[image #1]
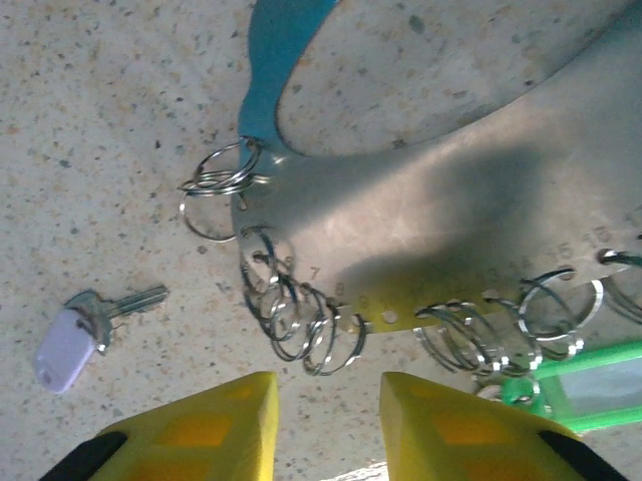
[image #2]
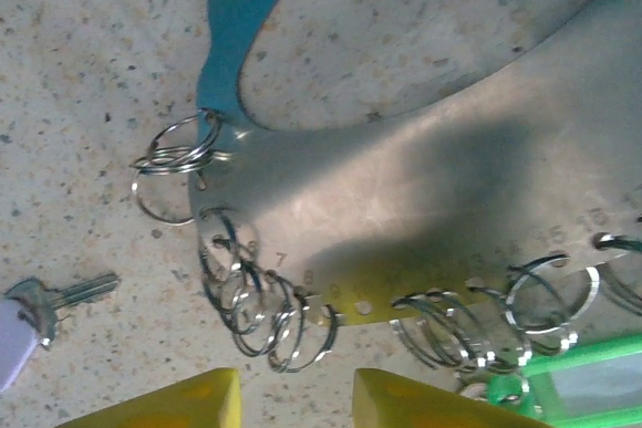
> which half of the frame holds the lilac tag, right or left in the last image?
left
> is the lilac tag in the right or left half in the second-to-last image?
left
